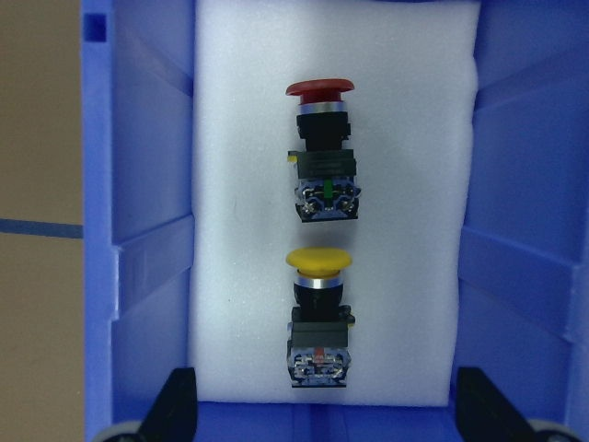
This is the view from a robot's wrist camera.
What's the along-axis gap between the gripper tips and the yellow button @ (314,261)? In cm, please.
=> 8.5 cm.
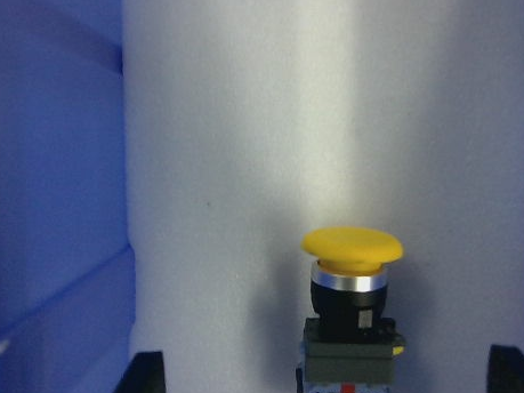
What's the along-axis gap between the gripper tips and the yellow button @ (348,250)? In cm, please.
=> 4.4 cm.
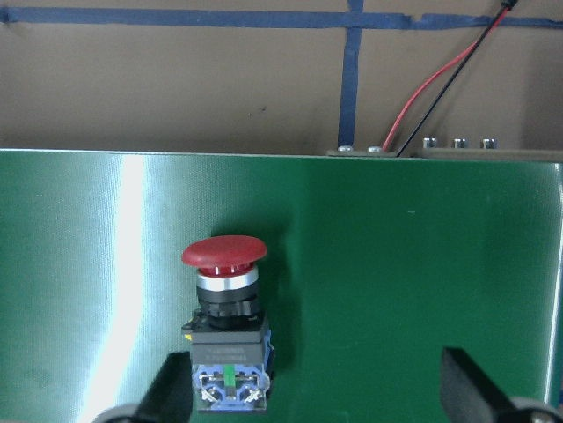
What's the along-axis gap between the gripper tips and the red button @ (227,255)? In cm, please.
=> 3.0 cm.
